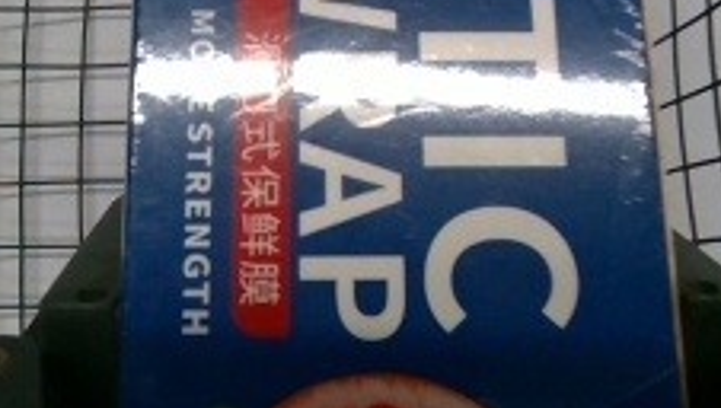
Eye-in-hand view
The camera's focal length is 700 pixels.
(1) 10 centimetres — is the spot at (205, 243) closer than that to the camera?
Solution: yes
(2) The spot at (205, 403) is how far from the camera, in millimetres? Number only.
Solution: 62
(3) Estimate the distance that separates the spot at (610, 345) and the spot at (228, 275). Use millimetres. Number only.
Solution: 36
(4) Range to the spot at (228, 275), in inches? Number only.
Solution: 2.5
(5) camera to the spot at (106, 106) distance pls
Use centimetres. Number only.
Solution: 15.3
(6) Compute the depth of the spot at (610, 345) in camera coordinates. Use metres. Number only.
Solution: 0.066
